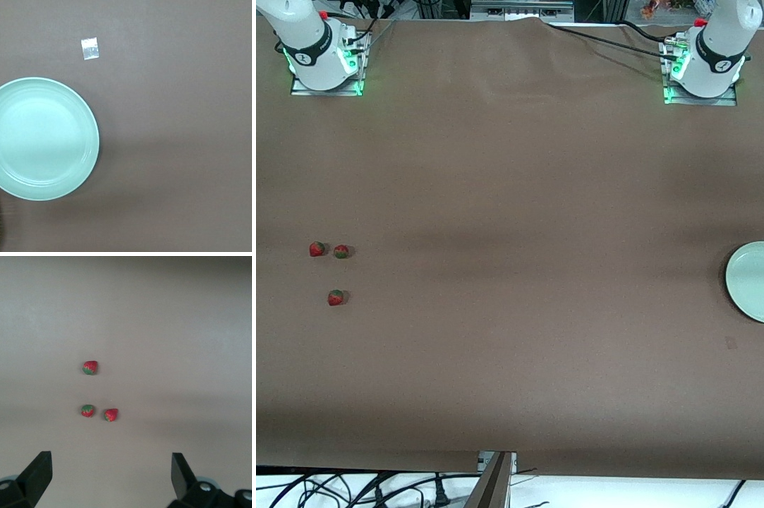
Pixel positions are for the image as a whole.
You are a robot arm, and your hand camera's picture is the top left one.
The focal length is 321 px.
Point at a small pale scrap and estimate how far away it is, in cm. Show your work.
Pixel: (90, 47)
Edge pixels: (88, 38), (92, 58)
Span in pixels = sqrt((92 - 88)^2 + (58 - 38)^2) = 20 px
Physical span: about 3.1 cm
Distance = focal length * physical span / span in pixels = 321 * 3.1 / 20 = 49.8 cm
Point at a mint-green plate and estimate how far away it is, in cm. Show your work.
Pixel: (36, 138)
Edge pixels: (36, 77), (36, 200)
Span in pixels = 200 - 77 = 123 px
Physical span: about 19.8 cm
Distance = focal length * physical span / span in pixels = 321 * 19.8 / 123 = 51.7 cm
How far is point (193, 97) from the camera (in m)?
0.52
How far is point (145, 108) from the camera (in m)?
0.52
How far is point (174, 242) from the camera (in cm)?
58.5
